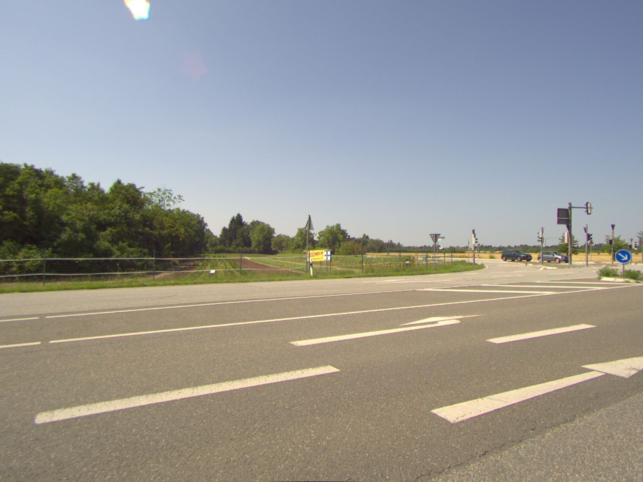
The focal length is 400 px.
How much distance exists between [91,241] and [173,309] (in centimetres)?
3659

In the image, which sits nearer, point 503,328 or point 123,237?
point 503,328

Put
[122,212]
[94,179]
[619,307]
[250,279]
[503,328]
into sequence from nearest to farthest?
[503,328], [619,307], [250,279], [94,179], [122,212]

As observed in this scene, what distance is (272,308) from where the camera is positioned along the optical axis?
28.1 ft

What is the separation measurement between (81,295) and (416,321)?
870 cm

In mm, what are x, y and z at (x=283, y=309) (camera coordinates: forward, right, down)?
(8451, -827, 1410)

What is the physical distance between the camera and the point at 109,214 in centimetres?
5122

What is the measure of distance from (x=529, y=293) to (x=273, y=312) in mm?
8156

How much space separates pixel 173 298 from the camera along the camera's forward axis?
9757 mm

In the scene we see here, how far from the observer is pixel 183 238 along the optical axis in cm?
7331

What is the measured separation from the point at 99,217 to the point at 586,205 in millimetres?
58634

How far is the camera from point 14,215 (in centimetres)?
3647

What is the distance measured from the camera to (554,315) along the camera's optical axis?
8542 mm

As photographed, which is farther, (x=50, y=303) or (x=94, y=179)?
(x=94, y=179)

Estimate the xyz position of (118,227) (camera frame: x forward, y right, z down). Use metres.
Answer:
(47.85, -24.71, -1.58)

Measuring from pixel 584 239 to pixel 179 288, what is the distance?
64.9 metres

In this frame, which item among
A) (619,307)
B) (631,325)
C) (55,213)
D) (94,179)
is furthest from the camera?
(94,179)

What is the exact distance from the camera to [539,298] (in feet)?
36.1

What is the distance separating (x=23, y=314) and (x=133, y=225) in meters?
49.9

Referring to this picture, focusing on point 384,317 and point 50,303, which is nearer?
point 384,317

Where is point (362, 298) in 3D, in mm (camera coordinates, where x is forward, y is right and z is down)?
(10336, 1056, 1447)

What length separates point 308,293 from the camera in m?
10.9

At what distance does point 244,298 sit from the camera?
32.1 ft
